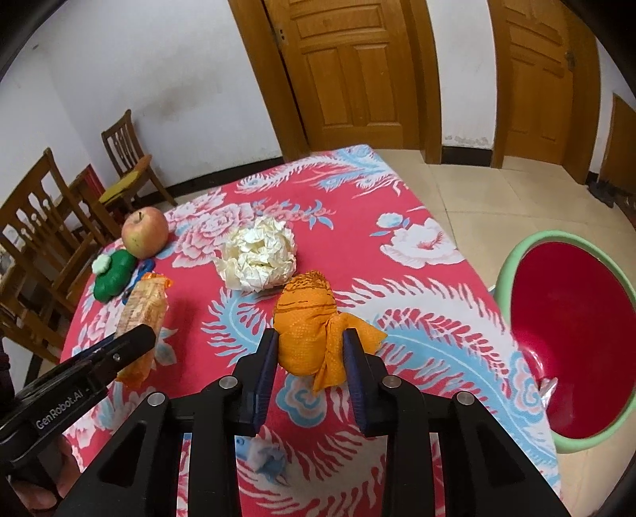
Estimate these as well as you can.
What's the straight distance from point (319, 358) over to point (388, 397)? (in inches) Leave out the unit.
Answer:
2.0
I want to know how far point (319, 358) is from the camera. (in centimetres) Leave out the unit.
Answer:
11.7
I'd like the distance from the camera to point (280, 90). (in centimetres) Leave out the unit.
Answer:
117.0
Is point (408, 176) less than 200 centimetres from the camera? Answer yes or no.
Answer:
yes
